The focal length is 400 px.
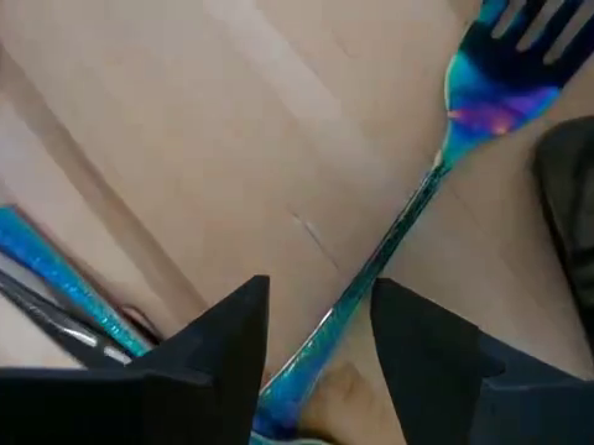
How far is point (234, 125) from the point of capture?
11.3 cm

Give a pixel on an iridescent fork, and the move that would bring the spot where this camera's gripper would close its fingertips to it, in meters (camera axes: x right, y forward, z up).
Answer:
(468, 136), offset (0.033, -0.015, 0.040)

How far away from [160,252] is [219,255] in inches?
0.87

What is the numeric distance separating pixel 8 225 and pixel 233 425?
0.135 meters

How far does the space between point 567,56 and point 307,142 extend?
2.36 inches

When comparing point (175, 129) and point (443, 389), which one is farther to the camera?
point (175, 129)

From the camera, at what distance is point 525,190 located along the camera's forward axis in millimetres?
93

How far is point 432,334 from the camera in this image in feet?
0.232

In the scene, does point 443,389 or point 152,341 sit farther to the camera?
point 152,341

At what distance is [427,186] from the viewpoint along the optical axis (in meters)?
0.100

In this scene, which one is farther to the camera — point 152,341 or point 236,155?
point 152,341

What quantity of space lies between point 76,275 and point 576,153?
15.3 cm

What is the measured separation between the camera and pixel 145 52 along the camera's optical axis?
0.117 m

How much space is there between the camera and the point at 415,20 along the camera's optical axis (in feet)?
0.306

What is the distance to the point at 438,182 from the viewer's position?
10.0 centimetres

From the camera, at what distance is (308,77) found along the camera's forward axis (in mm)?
104

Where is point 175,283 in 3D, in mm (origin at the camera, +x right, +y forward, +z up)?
(-41, 132, -20)

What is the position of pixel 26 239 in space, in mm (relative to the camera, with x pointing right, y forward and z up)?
(-101, 146, -6)
